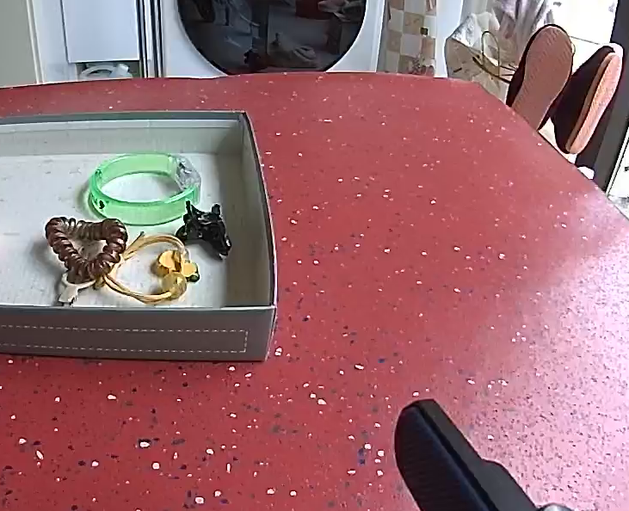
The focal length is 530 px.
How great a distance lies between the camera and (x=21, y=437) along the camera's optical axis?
194 millimetres

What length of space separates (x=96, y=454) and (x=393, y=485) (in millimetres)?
127

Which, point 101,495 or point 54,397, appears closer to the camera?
point 101,495

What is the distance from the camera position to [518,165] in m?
0.467

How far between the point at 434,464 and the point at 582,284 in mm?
304

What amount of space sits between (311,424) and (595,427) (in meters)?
0.158

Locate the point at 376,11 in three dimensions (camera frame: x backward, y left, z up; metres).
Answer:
(-1.341, -0.201, 0.655)

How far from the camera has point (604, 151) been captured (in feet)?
3.834

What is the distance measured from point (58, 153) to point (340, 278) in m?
0.243

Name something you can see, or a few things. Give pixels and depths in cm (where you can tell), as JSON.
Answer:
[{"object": "grey tray", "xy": [14, 331], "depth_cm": 21.5}, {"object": "green bangle", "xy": [143, 187]}, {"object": "red speckled table", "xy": [444, 271], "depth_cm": 33.1}, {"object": "yellow hair tie", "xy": [157, 268]}, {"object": "brown coil hair tie", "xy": [89, 247]}]

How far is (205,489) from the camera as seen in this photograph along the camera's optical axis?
0.641 feet

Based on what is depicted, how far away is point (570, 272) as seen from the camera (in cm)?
35.0

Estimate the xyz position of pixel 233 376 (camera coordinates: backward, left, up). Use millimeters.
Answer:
(-243, 37, -57)

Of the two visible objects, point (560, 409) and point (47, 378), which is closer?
point (47, 378)

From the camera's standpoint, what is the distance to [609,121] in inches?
43.80

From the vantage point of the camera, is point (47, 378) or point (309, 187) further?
point (309, 187)

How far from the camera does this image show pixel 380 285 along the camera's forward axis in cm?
31.1

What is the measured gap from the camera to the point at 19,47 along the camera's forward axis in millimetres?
943
